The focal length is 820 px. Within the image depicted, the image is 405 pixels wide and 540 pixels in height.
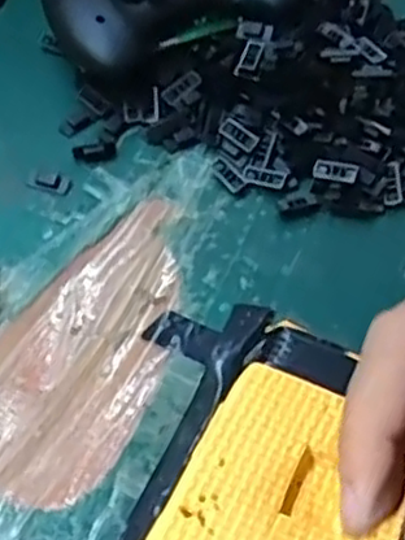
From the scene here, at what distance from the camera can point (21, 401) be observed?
31.7 cm

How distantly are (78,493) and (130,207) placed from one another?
0.134 meters

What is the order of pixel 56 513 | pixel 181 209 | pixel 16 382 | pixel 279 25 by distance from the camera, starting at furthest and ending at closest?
pixel 279 25
pixel 181 209
pixel 16 382
pixel 56 513

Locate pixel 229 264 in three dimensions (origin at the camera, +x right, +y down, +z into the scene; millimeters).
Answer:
(12, -2, 353)

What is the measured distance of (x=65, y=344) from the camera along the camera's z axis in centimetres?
33.2

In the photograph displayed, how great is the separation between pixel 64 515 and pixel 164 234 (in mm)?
129

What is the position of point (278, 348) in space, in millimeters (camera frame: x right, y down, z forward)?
(29, 30, 310)

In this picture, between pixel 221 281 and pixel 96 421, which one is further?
pixel 221 281

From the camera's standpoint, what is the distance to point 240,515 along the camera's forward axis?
0.272 metres

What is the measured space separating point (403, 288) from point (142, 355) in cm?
11.5

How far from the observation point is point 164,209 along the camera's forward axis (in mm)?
371

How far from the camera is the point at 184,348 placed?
0.328 metres

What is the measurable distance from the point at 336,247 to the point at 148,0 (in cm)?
15.3

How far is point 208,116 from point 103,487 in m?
0.184

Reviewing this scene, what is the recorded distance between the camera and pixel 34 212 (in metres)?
0.371

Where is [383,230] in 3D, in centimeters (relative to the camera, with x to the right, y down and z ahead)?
(8.1, -1.8, 36.7)

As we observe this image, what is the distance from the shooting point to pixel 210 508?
274mm

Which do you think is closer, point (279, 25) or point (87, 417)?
point (87, 417)

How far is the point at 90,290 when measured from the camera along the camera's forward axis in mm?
348

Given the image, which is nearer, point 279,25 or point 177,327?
point 177,327

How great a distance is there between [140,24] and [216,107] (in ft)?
0.177

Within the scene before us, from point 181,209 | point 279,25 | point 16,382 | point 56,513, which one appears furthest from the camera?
point 279,25

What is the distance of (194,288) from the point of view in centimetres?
34.5
